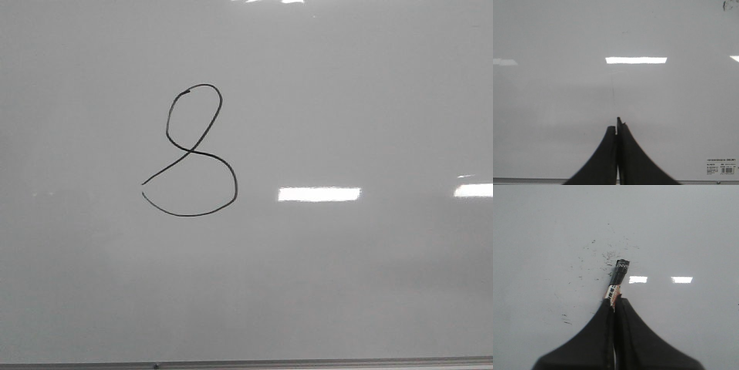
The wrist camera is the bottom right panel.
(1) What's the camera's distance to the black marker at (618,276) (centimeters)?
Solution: 28.9 cm
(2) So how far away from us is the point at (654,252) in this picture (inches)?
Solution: 13.0 in
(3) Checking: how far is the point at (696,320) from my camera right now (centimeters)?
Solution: 31.4 cm
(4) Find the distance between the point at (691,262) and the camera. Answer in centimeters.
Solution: 32.6 cm
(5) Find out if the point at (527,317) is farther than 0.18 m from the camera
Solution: yes
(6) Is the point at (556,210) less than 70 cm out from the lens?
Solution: yes
